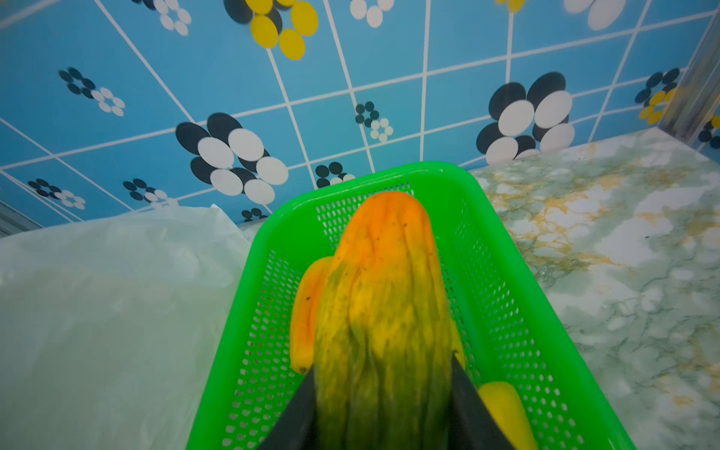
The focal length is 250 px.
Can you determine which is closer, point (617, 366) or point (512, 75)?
point (617, 366)

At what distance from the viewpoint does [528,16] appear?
12.48 inches

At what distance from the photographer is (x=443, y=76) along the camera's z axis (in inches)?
14.20

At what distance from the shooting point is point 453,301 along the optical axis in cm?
28.9

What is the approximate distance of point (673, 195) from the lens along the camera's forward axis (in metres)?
0.31

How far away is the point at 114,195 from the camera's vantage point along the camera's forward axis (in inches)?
18.51

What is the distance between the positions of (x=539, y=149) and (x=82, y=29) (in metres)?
0.67

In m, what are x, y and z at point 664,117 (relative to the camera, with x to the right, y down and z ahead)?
(0.458, -0.154, 0.404)

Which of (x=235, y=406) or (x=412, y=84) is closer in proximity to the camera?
(x=235, y=406)

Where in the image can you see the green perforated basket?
[370, 174]

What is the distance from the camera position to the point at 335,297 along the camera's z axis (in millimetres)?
74

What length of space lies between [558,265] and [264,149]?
450 mm

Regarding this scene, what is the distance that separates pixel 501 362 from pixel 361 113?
34.9 cm

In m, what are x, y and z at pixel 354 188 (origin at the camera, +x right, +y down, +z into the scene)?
(-0.032, -0.036, 0.319)

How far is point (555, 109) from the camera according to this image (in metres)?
0.40

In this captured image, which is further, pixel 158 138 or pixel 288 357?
pixel 158 138

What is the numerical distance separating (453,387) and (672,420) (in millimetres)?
255

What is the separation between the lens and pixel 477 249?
0.840 feet

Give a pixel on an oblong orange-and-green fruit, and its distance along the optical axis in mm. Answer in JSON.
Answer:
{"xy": [385, 291], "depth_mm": 72}
